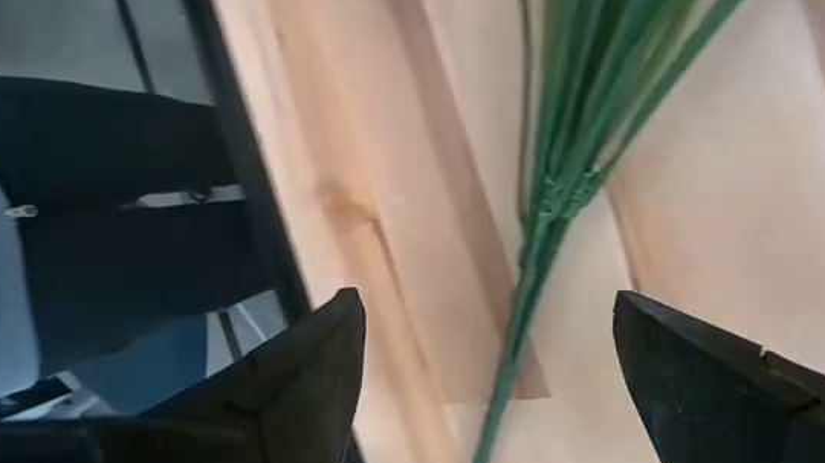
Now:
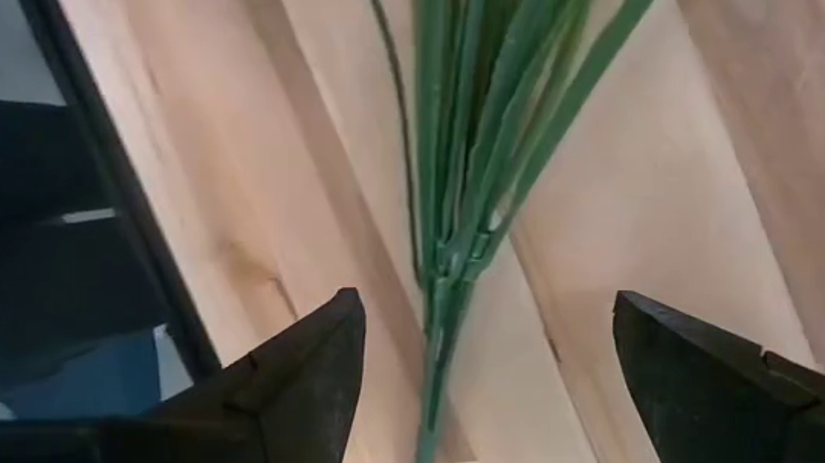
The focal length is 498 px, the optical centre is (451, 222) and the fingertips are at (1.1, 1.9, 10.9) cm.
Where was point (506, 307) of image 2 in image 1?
[596, 247]
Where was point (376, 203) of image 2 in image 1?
[480, 149]
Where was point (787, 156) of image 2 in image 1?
out of view
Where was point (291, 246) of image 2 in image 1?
[392, 189]
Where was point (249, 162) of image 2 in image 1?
[363, 113]
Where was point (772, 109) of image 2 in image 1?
out of view
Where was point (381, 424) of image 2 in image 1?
[462, 357]
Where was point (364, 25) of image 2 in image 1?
out of view
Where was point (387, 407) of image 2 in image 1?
[469, 342]
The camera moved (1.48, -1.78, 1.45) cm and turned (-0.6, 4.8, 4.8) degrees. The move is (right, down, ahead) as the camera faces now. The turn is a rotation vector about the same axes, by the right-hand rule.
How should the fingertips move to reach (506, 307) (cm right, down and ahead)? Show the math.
In image 1: (596, 247)
Lens distortion: small
Without the rotation = (596, 247) rotated by (0.6, -4.8, -4.8) degrees = (553, 231)
Shift in y = 231 − 307 = -76 px
Pixels from centre = 231 − 222 = 9 px
Depth = (focal length × move down − pixels from centre × move ahead) / shift = (498 × (-1.78) − 9 × 1.45) / (-76) = (-886.44 − 13.05) / (-76) = -899.49 / (-76) = 11.8 cm
Right of the camera = (x − centre x) × depth / focal length = (506 − 451) × 11.8 / 498 = 1.3 cm
Down from the camera = (y − centre y) × depth / focal length = (307 − 222) × 11.8 / 498 = 2.0 cm
Offset = (right, down, depth) − fingertips = (1.3, 2.0, 11.8) − (1.1, 1.9, 10.9) = (0.2, 0.1, 0.9) cm
Would closing now pinch that exact spot? maybe
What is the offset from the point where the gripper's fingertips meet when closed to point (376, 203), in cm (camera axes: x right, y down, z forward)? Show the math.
In image 1: (480, 149)
Lens distortion: small
Without the rotation = (480, 149) rotated by (0.6, -4.8, -4.8) degrees = (432, 143)
Shift in y = 143 − 203 = -60 px
Pixels from centre = 143 − 222 = -79 px
Depth = (focal length × move down − pixels from centre × move ahead) / shift = (498 × (-1.78) − (-79) × 1.45) / (-60) = (-886.44 − (-114.55)) / (-60) = -771.89 / (-60) = 12.9 cm
Right of the camera = (x − centre x) × depth / focal length = (376 − 451) × 12.9 / 498 = -1.9 cm
Down from the camera = (y − centre y) × depth / focal length = (203 − 222) × 12.9 / 498 = -0.5 cm
Offset = (right, down, depth) − fingertips = (-1.9, -0.5, 12.9) − (1.1, 1.9, 10.9) = (-3.0, -2.4, 2.0) cm
Would closing now pinch that exact spot? no
